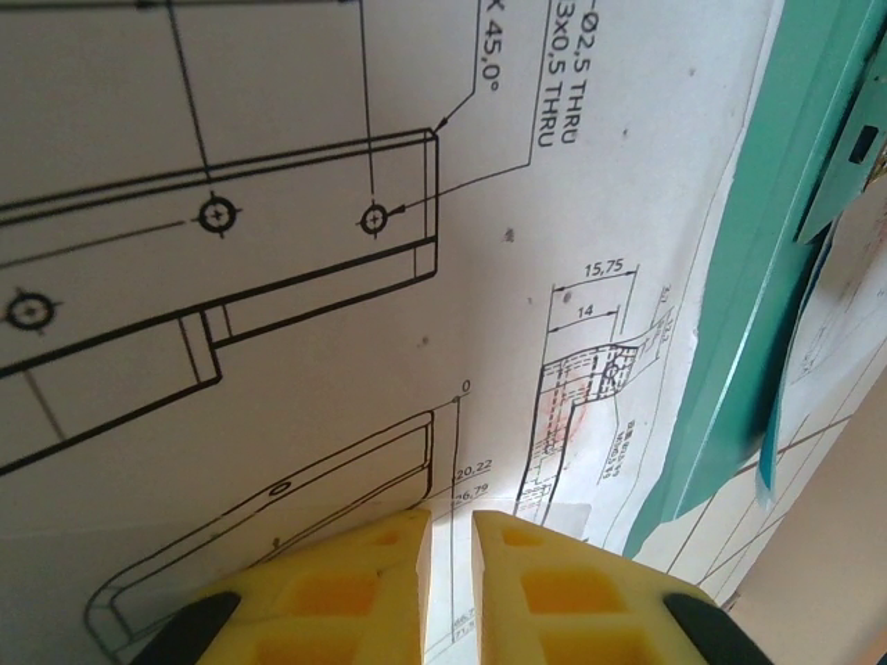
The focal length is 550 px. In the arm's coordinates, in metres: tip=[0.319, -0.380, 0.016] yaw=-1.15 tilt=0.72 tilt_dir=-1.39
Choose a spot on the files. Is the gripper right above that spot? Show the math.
Files: pixel (276, 347)
Going straight down, the gripper lands at: (435, 521)
Gap right in the image ~ -0.020 m
Gap up in the image ~ 0.047 m
Image right, in the arm's axes = (cos(yaw), sin(yaw)) = (cos(-1.15), sin(-1.15)) = (0.408, -0.913)
Image up, in the arm's axes = (-sin(yaw), cos(yaw)) = (0.913, 0.408)
Move = gap right * image right + gap up * image up = -0.020 * (0.408, -0.913) + 0.047 * (0.913, 0.408) = (0.035, 0.037) m
New position = tip + move = (0.319, -0.380) + (0.035, 0.037) = (0.354, -0.343) m
Distance to move = sqrt(0.035**2 + 0.037**2) = 0.051 m
Lined up (within 0.02 m)? 0.051 >= 0.02, so no
